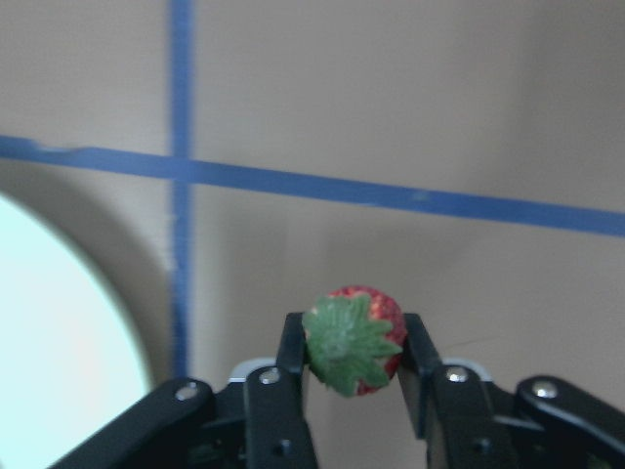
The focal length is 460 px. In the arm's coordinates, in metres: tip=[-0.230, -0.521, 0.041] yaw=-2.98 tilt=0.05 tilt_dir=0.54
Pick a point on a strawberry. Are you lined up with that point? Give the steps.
Strawberry: pixel (354, 326)
Spot straight below the gripper: (353, 343)
Error right in the image ≈ 0.001 m
Error up in the image ≈ 0.016 m
Image right, in the arm's axes = (cos(yaw), sin(yaw)) = (cos(-2.98), sin(-2.98)) = (-0.987, -0.161)
Image up, in the arm's axes = (-sin(yaw), cos(yaw)) = (0.161, -0.987)
Move = error right * image right + error up * image up = 0.001 * (-0.987, -0.161) + 0.016 * (0.161, -0.987) = (0.002, -0.016) m
Target = tip + move = (-0.230, -0.521) + (0.002, -0.016) = (-0.228, -0.537) m
Length of the move = sqrt(0.002^2 + (-0.016)^2) = 0.016 m
Lined up (within 0.02 m)? 0.016 < 0.02, so yes
